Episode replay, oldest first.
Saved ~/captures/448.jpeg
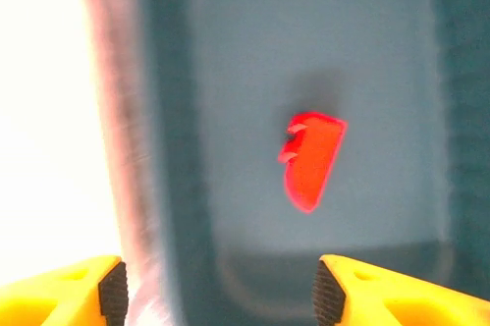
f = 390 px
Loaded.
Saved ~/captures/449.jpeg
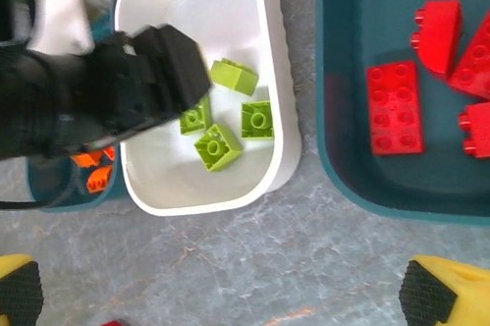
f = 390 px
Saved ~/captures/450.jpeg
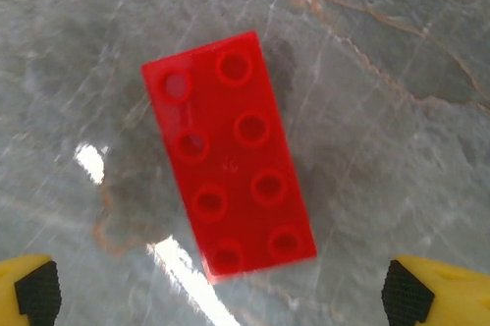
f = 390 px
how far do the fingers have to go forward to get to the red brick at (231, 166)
1.9 cm
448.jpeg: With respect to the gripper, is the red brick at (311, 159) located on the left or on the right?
right
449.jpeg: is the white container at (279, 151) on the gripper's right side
yes
